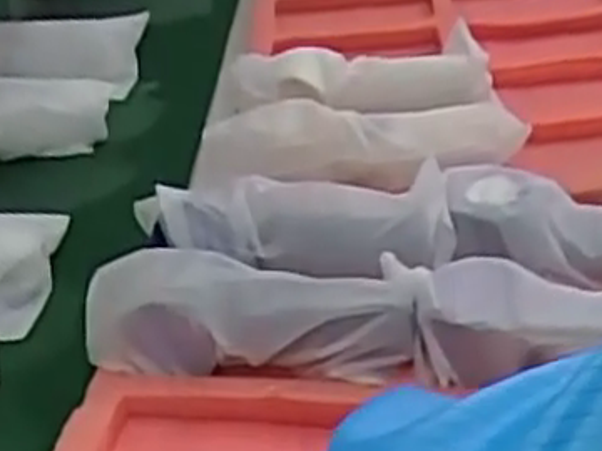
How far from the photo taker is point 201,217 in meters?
0.631

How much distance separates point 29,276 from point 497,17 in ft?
1.591

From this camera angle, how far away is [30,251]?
72.2cm

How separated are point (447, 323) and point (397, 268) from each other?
5.3cm

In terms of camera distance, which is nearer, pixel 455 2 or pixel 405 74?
pixel 405 74

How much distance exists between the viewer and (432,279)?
571mm

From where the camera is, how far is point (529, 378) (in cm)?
30.1

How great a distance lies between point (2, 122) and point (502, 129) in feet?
1.211

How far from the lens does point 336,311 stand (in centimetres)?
57.3

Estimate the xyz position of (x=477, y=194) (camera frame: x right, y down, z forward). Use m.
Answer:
(0.098, -0.017, 0.635)

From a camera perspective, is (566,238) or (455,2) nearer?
(566,238)

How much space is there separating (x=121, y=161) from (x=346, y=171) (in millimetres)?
253

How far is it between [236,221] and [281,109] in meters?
0.147

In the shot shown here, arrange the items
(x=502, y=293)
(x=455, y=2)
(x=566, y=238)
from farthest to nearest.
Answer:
(x=455, y=2), (x=566, y=238), (x=502, y=293)

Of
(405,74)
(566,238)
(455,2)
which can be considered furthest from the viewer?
(455,2)

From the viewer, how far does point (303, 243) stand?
25.23 inches

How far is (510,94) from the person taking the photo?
86.3 centimetres

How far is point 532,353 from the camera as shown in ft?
1.792

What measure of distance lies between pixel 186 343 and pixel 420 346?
4.69 inches

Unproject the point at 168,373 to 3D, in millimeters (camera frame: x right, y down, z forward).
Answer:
(-69, 77, 598)

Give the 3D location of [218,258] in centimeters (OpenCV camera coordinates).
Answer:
(-4.4, 1.8, 62.1)

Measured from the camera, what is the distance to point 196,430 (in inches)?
22.89
